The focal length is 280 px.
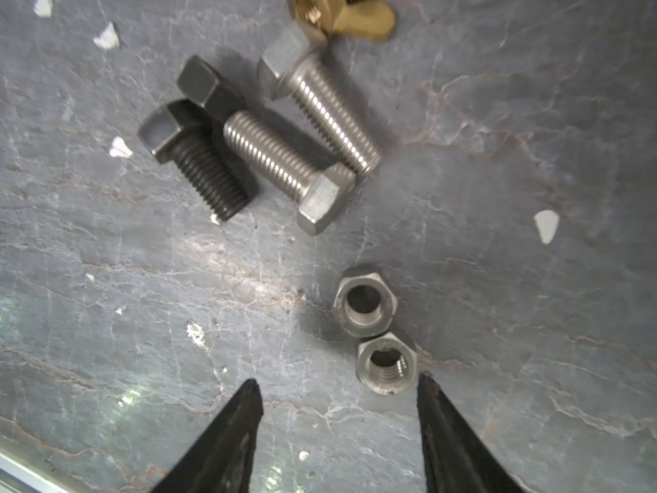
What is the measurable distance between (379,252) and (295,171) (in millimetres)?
47

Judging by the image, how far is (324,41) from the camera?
0.304 ft

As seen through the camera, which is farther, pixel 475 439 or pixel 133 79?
pixel 133 79

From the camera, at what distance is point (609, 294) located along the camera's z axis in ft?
0.36

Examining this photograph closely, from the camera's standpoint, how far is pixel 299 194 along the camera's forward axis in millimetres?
99

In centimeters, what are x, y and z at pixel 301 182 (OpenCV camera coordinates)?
(-0.9, -2.1, 9.8)

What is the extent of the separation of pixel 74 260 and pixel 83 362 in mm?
50

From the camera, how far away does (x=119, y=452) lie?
151 millimetres

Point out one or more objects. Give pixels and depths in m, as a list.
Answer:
- silver nut (386, 368): 0.123 m

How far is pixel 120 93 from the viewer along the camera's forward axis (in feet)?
0.39

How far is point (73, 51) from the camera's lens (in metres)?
0.12

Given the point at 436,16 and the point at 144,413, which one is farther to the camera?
the point at 144,413

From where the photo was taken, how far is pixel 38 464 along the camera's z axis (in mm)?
159

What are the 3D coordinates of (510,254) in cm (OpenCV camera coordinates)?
(7.4, 0.3, 11.2)

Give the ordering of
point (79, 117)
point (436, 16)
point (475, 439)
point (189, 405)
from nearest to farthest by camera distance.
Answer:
1. point (475, 439)
2. point (436, 16)
3. point (79, 117)
4. point (189, 405)

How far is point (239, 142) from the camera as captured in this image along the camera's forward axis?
0.10 metres

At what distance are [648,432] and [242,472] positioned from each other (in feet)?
0.55

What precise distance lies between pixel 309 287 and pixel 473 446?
0.252ft
